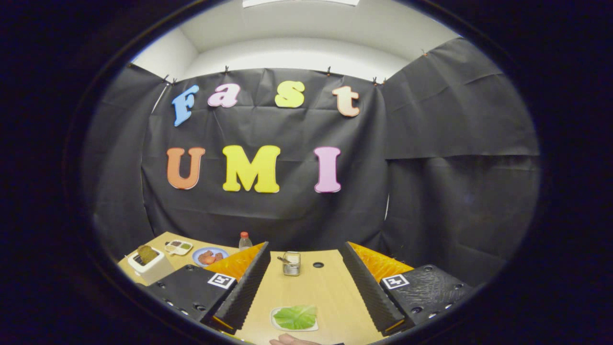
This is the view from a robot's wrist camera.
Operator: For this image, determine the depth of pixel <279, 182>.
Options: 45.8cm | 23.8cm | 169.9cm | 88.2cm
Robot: 88.2cm
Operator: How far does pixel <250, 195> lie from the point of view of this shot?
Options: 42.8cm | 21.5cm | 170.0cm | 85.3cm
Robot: 85.3cm
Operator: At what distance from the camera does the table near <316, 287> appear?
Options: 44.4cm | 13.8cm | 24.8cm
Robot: 44.4cm
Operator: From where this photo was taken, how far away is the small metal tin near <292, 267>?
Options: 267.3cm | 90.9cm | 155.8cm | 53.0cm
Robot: 53.0cm
